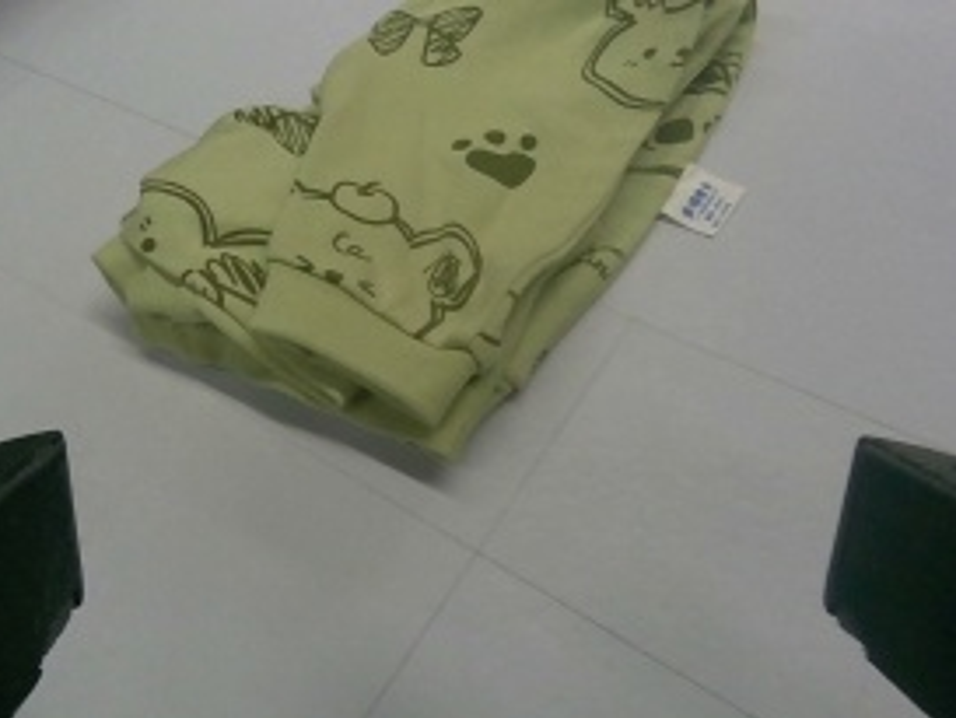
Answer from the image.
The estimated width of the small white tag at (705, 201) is 2 cm.
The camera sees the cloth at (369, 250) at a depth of 23 cm.
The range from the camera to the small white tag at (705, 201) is 26 cm.
